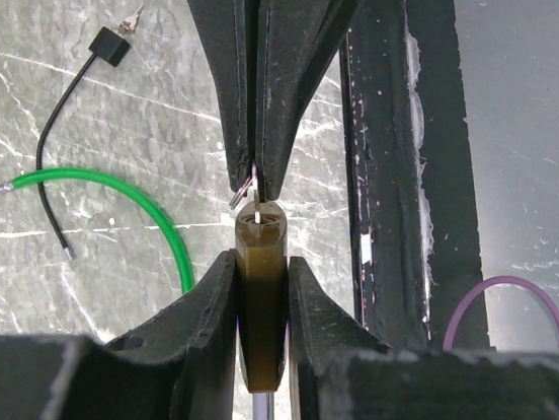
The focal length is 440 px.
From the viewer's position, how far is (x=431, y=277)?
0.431 metres

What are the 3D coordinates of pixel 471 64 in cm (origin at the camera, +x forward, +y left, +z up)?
(45.4, -20.2, 15.3)

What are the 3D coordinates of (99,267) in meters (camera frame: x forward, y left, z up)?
(0.471, 0.193, -0.062)

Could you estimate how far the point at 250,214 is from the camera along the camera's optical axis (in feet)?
0.455

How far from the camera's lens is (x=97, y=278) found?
470mm

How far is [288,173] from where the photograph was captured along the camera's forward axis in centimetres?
46.4

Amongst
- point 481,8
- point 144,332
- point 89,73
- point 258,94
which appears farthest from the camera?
point 89,73

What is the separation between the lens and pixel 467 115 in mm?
448

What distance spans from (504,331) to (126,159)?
43.0 cm

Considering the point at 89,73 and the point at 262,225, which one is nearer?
the point at 262,225

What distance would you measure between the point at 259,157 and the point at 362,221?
335 mm

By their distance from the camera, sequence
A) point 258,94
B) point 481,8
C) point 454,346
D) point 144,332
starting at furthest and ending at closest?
point 481,8 > point 454,346 > point 258,94 > point 144,332

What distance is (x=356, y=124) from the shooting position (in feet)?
1.516

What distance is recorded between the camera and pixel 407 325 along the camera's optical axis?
431 millimetres

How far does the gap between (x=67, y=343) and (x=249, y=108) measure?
0.307 ft

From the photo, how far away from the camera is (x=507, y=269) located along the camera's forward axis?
1.397 feet

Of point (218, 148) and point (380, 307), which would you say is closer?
point (380, 307)

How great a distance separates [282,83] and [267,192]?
0.037 m

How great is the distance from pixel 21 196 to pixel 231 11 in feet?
1.565

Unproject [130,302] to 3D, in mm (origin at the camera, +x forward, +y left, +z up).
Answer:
(463, 158, -98)

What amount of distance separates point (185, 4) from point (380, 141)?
0.271 meters

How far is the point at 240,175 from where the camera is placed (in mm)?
133

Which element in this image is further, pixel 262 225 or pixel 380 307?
pixel 380 307
